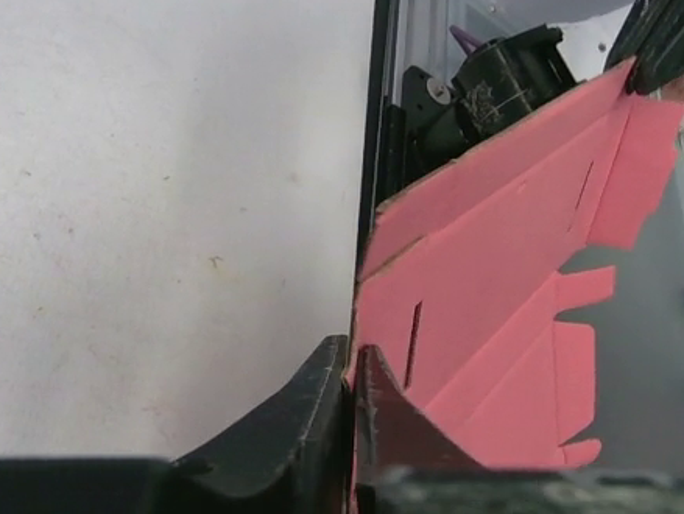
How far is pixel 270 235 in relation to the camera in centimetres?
42.6

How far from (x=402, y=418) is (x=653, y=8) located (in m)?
0.188

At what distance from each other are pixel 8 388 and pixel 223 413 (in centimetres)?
11.2

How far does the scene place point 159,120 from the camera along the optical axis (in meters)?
0.413

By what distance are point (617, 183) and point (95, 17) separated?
1.133 feet

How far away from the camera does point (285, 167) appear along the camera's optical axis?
45.9 cm

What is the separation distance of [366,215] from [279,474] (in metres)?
0.424

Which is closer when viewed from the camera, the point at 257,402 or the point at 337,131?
the point at 257,402

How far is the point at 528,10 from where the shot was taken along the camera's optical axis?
0.767m

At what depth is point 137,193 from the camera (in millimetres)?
384

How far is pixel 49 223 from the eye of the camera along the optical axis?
0.347 metres

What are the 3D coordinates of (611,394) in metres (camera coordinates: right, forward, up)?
(0.263, 0.578, -0.134)

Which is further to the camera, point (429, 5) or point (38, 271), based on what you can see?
point (429, 5)

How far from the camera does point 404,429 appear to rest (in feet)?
0.291

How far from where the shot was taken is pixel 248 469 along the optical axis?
0.073 m

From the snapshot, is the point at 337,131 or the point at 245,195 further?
the point at 337,131

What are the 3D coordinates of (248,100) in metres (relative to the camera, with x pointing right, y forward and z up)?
(-0.069, 0.463, 0.116)

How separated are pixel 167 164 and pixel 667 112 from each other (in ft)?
0.959

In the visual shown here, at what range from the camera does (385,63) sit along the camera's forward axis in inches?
22.75

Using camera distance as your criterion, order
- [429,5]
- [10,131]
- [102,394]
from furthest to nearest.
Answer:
1. [429,5]
2. [10,131]
3. [102,394]

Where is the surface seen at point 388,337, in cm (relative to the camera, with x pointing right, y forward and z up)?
(1.2, 15.6, -2.1)

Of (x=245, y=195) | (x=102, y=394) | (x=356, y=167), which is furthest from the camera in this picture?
(x=356, y=167)

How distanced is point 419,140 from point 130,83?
0.788 ft
